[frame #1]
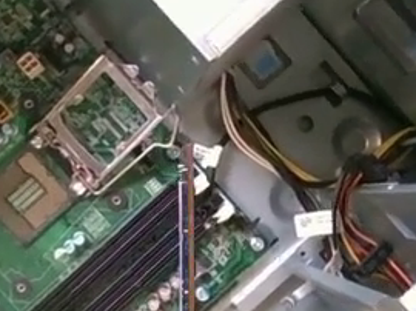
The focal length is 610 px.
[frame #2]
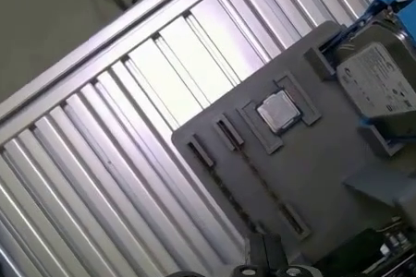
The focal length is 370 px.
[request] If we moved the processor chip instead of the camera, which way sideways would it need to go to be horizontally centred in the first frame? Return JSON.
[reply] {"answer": "right"}
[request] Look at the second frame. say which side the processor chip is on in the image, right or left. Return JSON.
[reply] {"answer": "right"}
